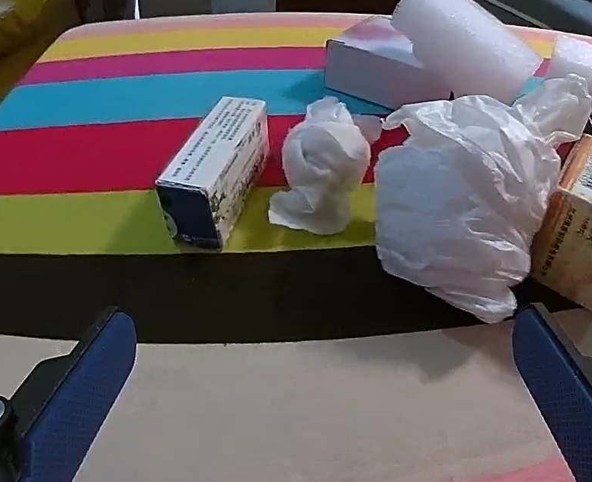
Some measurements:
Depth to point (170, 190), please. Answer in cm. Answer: Depth: 18.5 centimetres.
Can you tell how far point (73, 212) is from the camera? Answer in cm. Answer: It's 21.8 centimetres away.
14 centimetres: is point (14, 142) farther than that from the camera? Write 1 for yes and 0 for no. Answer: 1
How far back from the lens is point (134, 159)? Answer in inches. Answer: I'd estimate 9.8 inches.
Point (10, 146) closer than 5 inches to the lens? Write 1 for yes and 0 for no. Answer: 0
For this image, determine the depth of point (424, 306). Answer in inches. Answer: Estimated at 7.3 inches.
